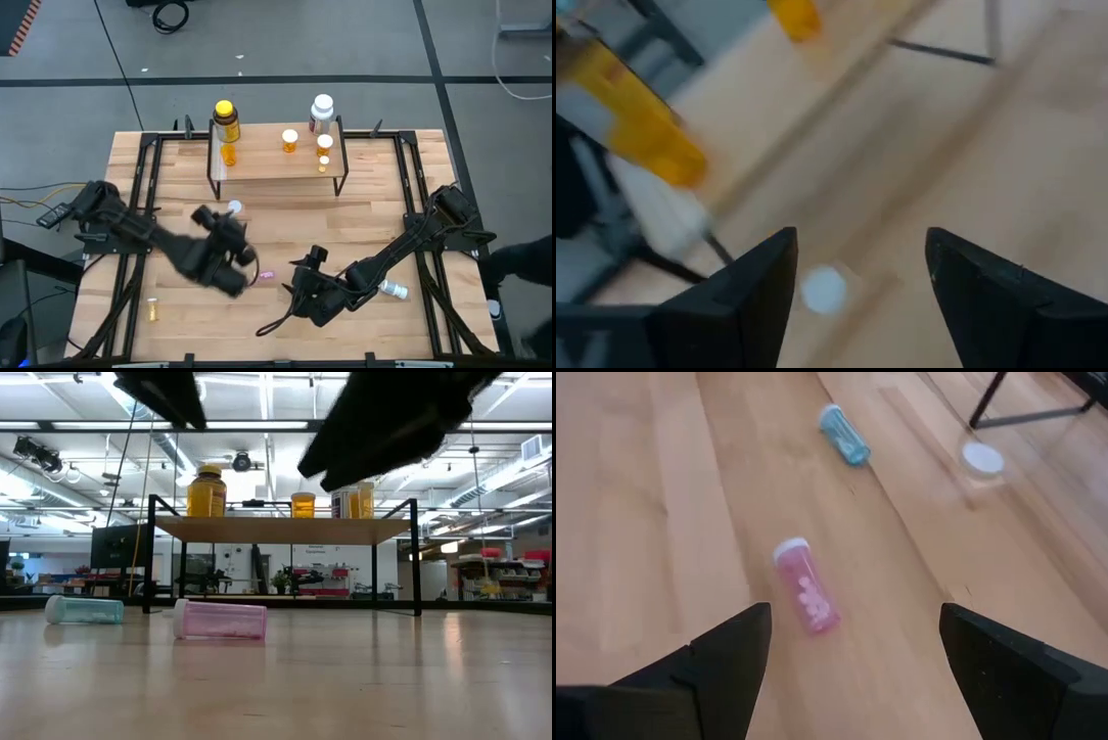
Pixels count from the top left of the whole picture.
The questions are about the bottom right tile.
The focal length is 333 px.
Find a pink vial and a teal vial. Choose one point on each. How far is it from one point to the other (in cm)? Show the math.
Pink vial: at (806, 589), depth ≈ 23.0 cm
Teal vial: at (844, 434), depth ≈ 31.7 cm
Difference in the image plane ≈ 14.3 cm
Depth difference = 31.7 - 23.0 = 8.7 cm
Straight-line distance = √(difference in the image plane² + depth difference²) = √(14.3² + 8.7²) = 16.7 cm
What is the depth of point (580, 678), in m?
0.184
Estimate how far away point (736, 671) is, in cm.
7.6
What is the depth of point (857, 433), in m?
0.314
